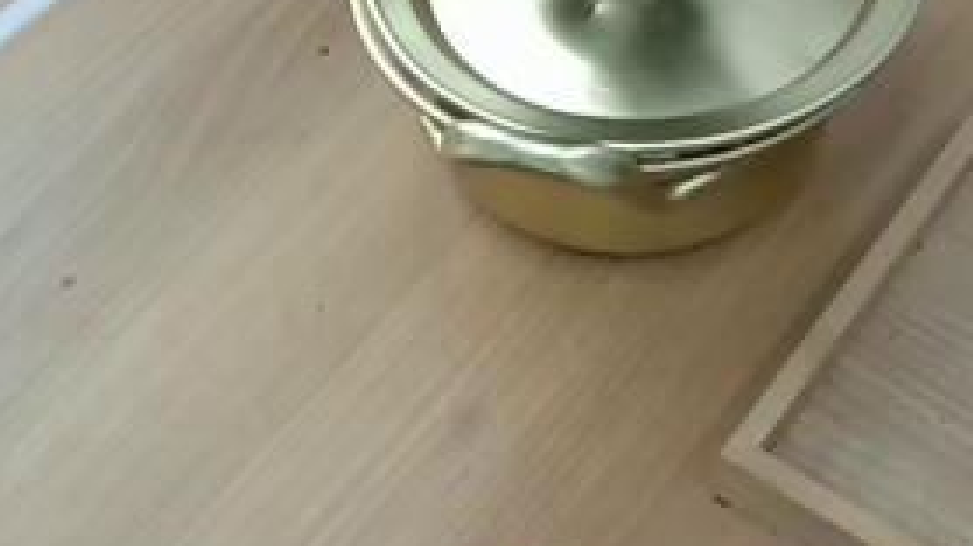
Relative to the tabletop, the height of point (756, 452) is 23 mm.
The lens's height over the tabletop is 350 mm.
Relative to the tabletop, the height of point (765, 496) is 16 mm.
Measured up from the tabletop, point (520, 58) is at 71 mm.
